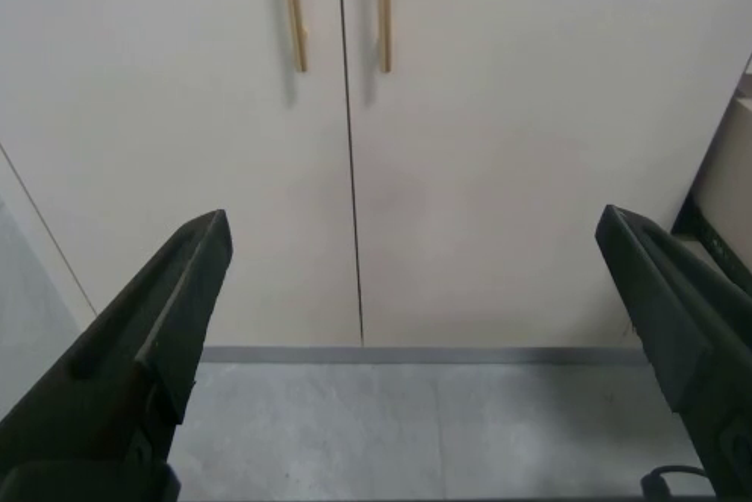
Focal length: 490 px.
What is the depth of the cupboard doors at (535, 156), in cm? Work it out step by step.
True span ~ 40.3 cm
Endpoints: (354, 156), (702, 156)
Span in the image = 702 - 354 = 348 px
Distance = focal length * true span / span in the image = 490 * 40.3 / 348 = 56.7 cm
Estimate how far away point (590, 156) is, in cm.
56.3
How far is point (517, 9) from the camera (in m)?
0.463
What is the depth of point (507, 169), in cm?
57.5
